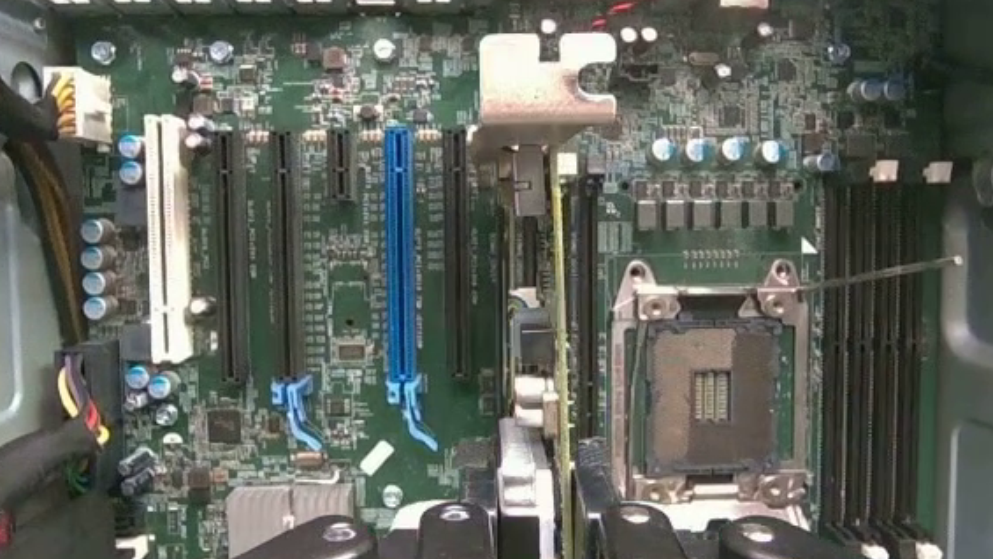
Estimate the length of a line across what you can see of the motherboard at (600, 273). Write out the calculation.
Physical size: about 31.6 cm
Opposite edges: (87, 312), (931, 248)
Size in pixels = sqrt((931 - 87)^2 + (312 - 248)^2) = 846 px
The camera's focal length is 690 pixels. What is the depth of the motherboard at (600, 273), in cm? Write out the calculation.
Distance = focal length * physical size / size in pixels = 690 * 31.6 / 846 = 25.8 cm
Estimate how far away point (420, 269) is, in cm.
25.6
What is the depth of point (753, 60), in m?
0.260
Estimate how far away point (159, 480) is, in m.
0.255
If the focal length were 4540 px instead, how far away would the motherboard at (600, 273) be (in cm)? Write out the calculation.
Distance = focal length * physical size / size in pixels = 4540 * 31.6 / 846 = 169.6 cm
